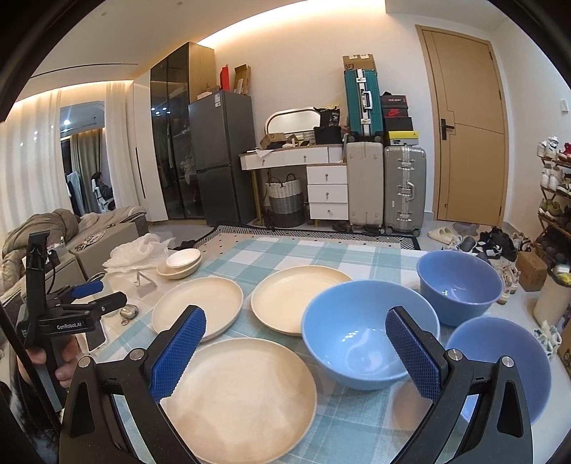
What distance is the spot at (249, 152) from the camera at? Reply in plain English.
The spot at (249, 152) lies at roughly 221.7 cm from the camera.

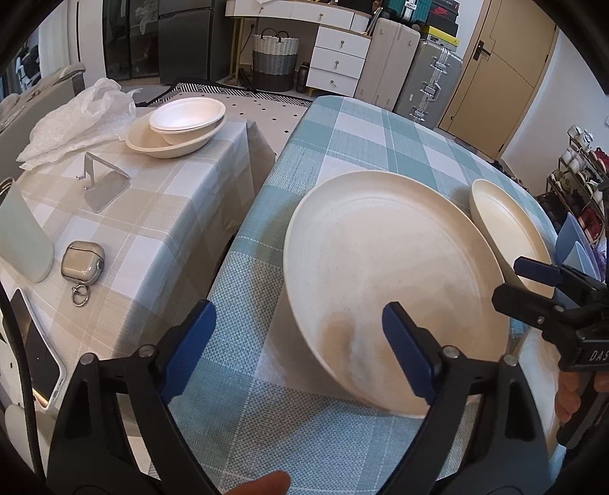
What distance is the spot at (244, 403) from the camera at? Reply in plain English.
The spot at (244, 403) lies at roughly 11.8 cm from the camera.

